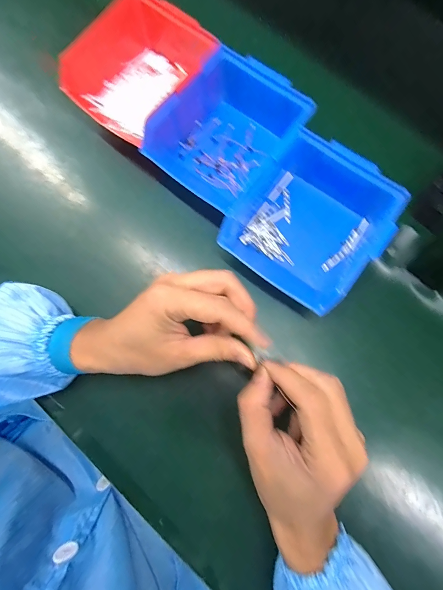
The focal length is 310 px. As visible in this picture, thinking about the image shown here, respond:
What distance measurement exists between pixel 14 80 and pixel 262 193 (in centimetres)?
33.7

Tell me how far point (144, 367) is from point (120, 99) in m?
0.318

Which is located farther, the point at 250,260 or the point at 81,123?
the point at 81,123

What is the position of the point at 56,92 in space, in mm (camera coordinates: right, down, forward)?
(-199, -245, 371)

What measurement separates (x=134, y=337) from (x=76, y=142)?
0.921 feet

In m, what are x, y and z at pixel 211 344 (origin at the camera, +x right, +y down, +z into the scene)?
(-0.008, 0.038, 0.234)

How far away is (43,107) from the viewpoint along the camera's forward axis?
37.5cm

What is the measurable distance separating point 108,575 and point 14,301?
258 mm

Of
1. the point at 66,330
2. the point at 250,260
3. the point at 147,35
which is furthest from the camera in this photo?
the point at 147,35

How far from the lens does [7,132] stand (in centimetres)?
36.5

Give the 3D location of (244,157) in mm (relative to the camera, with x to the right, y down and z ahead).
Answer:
(26, -158, 353)

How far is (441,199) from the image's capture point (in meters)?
0.343

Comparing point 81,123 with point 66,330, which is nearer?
point 66,330

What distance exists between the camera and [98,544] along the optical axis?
0.943 feet

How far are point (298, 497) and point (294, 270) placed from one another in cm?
20.5

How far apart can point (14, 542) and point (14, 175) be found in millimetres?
371

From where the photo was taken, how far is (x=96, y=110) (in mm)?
336

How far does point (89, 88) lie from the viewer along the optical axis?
0.351m

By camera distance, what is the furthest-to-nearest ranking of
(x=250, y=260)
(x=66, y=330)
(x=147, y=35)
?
(x=147, y=35) > (x=250, y=260) > (x=66, y=330)

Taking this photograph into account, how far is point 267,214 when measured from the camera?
1.115 feet

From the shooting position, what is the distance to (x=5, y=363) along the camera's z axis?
0.787ft

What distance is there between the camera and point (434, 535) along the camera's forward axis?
27.6cm

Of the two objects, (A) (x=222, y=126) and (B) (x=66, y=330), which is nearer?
(B) (x=66, y=330)
